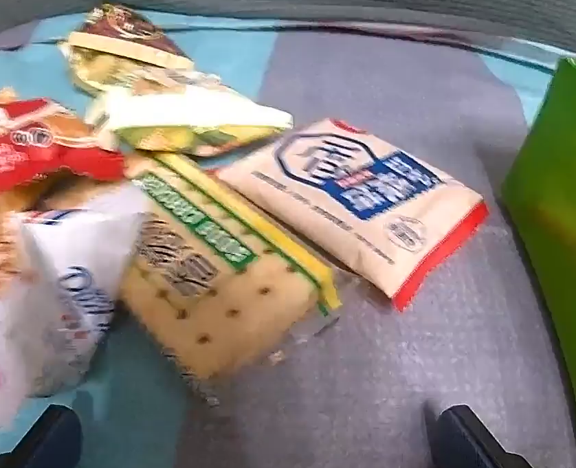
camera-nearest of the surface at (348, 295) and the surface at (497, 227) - The surface at (348, 295).
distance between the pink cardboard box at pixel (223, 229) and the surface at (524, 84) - Not in view.
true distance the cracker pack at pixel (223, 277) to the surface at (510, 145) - 168 mm.
